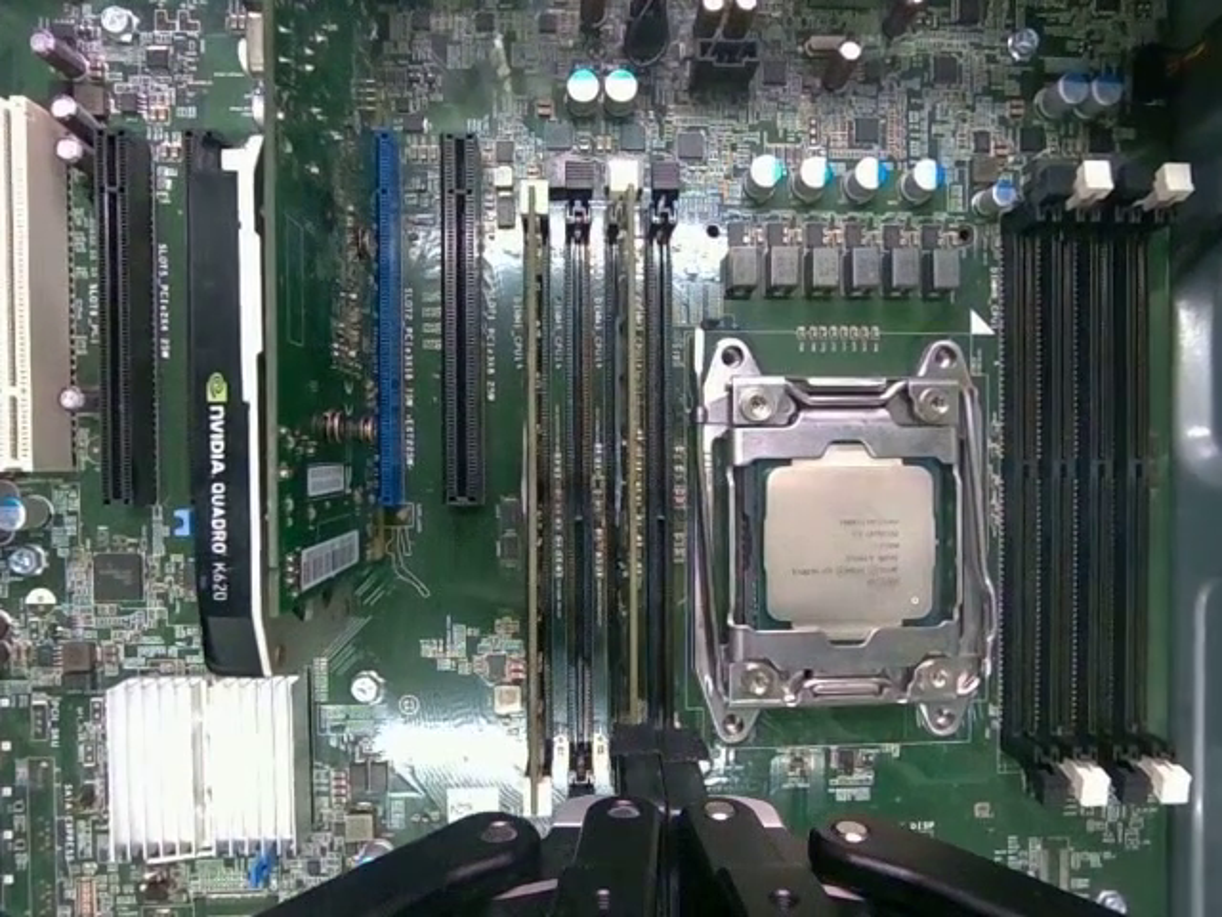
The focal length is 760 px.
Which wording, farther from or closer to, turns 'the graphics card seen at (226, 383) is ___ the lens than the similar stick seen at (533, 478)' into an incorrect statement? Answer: farther from
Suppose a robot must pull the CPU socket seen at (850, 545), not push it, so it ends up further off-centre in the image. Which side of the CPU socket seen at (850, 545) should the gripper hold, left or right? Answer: right
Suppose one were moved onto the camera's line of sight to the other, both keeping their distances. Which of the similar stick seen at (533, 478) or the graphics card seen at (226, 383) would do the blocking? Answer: the graphics card
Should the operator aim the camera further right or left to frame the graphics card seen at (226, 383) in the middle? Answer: left
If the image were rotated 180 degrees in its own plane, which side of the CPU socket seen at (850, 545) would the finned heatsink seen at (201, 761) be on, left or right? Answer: right
